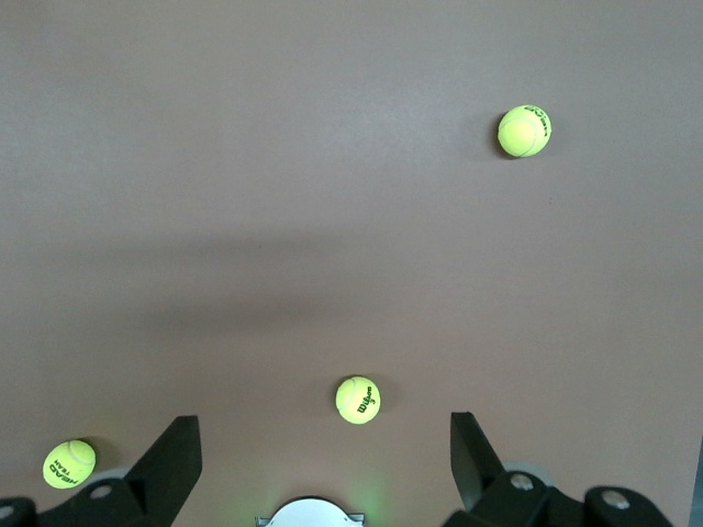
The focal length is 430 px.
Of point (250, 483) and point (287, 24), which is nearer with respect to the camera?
point (287, 24)

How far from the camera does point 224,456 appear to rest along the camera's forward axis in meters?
0.705

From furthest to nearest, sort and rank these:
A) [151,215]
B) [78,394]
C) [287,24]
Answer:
[78,394] → [151,215] → [287,24]

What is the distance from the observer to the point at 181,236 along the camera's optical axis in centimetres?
62.1

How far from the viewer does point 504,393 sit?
694 mm

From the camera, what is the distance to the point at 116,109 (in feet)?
1.901

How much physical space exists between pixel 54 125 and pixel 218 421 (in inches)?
19.64

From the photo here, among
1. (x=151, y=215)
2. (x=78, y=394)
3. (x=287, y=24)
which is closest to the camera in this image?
(x=287, y=24)

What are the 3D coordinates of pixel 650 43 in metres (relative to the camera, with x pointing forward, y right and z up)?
(0.579, 0.408, 0.305)

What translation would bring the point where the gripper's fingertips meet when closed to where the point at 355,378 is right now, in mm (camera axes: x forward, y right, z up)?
(495, 13, -115)

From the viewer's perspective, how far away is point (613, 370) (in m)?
0.690

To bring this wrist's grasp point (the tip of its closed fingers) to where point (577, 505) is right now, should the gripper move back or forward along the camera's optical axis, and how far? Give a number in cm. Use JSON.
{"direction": "back", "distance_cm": 6.1}

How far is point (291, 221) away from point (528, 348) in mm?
423

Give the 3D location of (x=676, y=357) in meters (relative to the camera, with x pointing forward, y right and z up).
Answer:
(0.687, 0.526, -0.151)

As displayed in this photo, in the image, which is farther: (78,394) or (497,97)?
(78,394)

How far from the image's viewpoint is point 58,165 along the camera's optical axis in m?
0.594

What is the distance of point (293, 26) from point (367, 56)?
105 mm

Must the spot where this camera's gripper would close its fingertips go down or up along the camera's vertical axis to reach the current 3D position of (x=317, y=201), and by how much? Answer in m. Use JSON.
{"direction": "up", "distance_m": 0.152}

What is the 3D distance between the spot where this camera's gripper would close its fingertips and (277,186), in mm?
488

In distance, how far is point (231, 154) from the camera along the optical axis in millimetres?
597

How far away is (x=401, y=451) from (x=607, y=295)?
41.8 cm

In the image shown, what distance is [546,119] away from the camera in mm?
552

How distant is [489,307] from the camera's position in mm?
659

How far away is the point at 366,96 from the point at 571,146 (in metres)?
0.304

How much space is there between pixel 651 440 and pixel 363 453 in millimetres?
496

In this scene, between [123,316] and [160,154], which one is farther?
[123,316]

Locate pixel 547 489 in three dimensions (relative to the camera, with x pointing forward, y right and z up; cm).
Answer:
(10.2, 4.7, -5.4)
